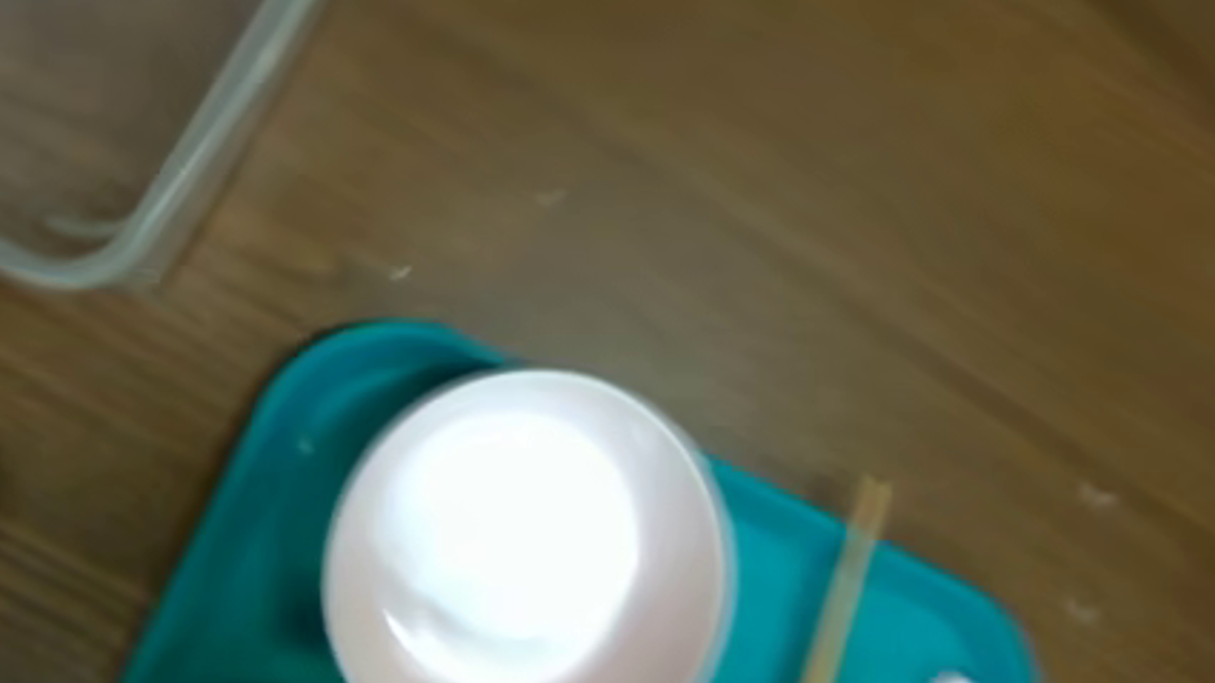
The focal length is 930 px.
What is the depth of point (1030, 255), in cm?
36.5
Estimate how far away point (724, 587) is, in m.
0.277
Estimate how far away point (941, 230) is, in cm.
35.5
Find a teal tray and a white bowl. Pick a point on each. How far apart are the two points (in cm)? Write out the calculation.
Teal tray: pixel (230, 655), depth: about 29.1 cm
White bowl: pixel (530, 587), depth: about 29.7 cm
Gap in the image plane: about 9.7 cm
Depth gap = 29.7 - 29.1 = 0.6 cm
Distance = sqrt(gap in the image plane^2 + depth gap^2) = sqrt(9.7^2 + 0.6^2) = 9.7 cm
